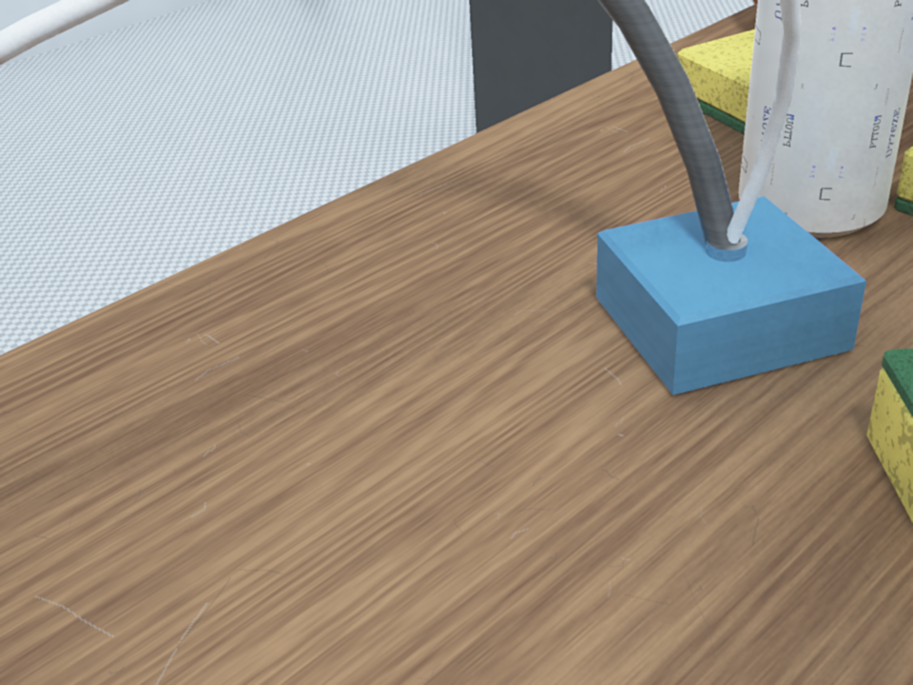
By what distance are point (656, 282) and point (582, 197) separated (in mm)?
137

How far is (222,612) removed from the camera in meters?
0.321

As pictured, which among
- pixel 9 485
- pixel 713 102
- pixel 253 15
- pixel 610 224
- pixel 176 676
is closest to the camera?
pixel 176 676

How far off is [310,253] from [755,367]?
0.677ft

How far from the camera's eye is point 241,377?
0.417 m

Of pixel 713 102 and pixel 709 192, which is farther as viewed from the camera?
pixel 713 102

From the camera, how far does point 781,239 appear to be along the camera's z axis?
1.344 feet

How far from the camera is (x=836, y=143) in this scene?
442 mm

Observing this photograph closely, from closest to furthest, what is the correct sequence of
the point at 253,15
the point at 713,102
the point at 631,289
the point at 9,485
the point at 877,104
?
the point at 9,485
the point at 631,289
the point at 877,104
the point at 713,102
the point at 253,15

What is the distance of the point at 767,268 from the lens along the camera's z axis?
1.290 feet

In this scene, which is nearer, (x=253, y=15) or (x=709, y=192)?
(x=709, y=192)

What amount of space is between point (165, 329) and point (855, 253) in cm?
29.4

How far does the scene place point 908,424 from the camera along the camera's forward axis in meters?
0.329

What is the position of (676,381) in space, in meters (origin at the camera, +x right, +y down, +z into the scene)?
(0.079, 0.014, 0.385)

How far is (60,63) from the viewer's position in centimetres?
329.3

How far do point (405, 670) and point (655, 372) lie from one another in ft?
0.508

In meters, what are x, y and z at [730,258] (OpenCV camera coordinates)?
(0.101, -0.031, 0.398)

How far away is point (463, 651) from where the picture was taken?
30.4 cm

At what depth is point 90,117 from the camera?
115.45 inches

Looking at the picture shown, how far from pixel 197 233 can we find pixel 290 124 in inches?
22.62

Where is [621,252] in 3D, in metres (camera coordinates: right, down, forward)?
(0.063, -0.034, 0.410)

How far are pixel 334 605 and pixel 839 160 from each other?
0.911ft

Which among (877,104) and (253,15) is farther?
(253,15)
